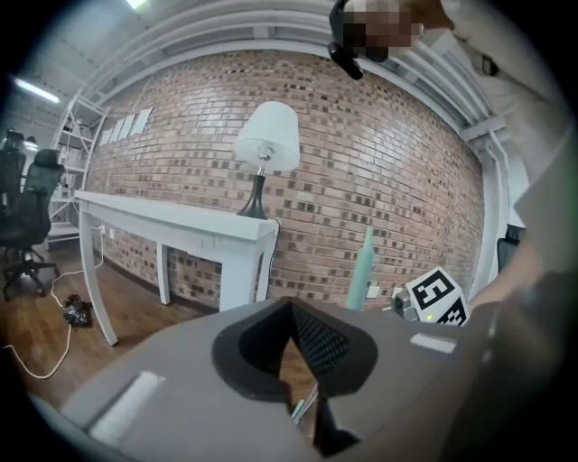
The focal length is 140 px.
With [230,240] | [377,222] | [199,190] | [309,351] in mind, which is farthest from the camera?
[377,222]

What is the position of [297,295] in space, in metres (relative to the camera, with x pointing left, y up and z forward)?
(-0.055, -0.421, 0.839)

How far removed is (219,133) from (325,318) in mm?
1086

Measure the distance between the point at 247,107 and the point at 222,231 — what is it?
1.05 meters

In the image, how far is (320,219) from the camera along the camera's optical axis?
2.660ft

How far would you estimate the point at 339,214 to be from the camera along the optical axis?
2.669 feet

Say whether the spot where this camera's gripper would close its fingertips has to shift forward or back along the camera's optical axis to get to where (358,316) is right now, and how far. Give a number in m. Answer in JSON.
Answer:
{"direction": "back", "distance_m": 0.041}

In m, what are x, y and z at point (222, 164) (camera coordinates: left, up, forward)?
(0.420, 0.422, 0.761)

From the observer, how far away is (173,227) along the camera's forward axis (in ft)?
0.64

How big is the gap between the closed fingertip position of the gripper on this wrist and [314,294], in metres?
0.84

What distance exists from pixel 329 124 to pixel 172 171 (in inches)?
45.01

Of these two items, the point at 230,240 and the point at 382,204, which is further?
the point at 382,204

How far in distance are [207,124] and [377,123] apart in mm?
1267

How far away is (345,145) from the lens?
781mm

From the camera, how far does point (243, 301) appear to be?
20.0cm

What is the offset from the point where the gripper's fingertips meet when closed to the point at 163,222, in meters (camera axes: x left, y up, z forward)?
(0.235, 0.069, 0.083)

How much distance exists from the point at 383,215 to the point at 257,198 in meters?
0.86

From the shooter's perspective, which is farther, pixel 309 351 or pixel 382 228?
pixel 382 228

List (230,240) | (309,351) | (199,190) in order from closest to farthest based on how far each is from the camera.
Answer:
(309,351) → (230,240) → (199,190)

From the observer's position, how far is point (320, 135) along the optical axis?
76.9cm

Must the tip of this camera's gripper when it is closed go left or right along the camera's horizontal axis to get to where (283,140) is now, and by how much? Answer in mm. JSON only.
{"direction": "left", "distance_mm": 24}

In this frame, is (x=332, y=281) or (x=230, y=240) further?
(x=332, y=281)

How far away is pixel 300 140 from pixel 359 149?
0.41 m

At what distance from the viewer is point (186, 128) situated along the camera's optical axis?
720mm

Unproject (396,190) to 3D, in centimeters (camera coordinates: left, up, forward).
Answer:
(-78.6, 29.6, 82.1)

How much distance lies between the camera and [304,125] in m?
0.76

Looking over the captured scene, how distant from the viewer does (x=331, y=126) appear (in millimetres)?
767
